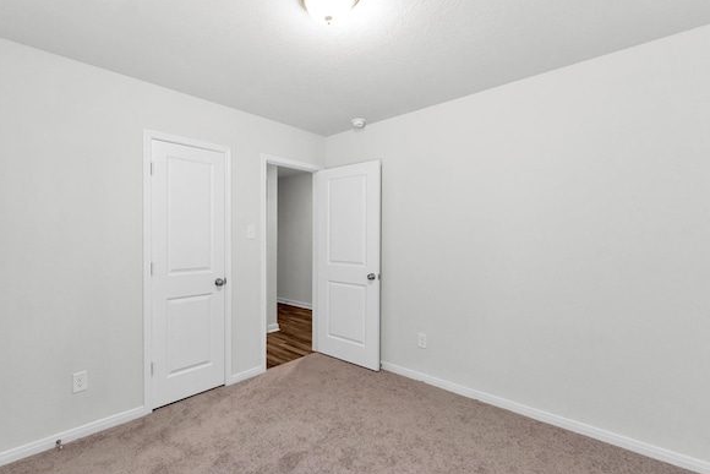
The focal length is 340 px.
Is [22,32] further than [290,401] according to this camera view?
No

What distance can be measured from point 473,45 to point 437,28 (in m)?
0.31

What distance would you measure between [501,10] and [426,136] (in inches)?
52.8

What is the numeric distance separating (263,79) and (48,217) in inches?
65.1

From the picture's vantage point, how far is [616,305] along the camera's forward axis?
217cm

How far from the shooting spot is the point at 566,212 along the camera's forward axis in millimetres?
2346

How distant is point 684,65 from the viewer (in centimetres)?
196

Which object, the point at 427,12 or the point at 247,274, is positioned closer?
the point at 427,12

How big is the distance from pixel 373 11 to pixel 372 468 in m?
2.44

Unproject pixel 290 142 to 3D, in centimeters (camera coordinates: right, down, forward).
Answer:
(-67, -98, 352)

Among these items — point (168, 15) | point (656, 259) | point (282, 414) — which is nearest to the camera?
point (168, 15)

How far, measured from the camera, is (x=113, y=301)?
2312 millimetres

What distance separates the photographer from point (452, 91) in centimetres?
271

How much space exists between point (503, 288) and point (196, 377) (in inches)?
100

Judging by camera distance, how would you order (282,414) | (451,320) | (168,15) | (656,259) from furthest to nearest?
(451,320) > (282,414) > (656,259) > (168,15)

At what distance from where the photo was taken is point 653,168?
6.73 feet

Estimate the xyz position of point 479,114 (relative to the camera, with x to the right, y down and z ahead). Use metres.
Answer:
(0.99, -0.98, 2.74)

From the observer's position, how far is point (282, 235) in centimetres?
674

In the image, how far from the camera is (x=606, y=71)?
2179 mm

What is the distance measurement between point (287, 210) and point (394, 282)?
152 inches

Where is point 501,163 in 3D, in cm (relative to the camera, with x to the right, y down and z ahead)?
(112, -56, 264)

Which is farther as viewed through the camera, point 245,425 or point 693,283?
point 245,425

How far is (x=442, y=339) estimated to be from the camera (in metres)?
2.95
